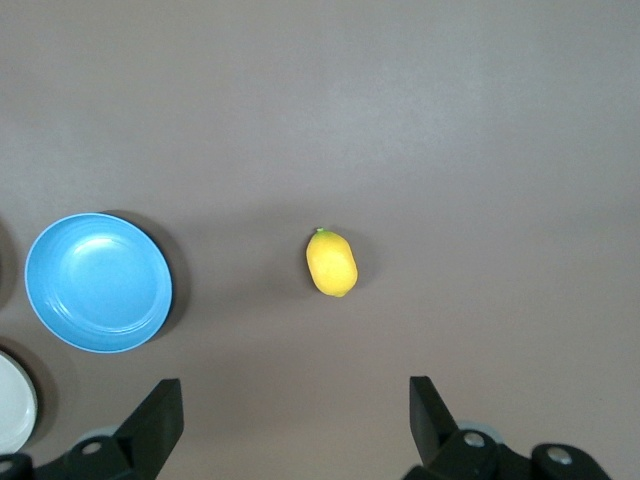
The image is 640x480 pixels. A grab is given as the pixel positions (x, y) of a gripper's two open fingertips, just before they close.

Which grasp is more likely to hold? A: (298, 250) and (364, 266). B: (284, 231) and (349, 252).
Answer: A

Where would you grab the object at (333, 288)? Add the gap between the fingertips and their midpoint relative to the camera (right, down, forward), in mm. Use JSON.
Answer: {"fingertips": [[303, 271], [360, 252]], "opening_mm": 78, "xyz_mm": [12, 27, 505]}

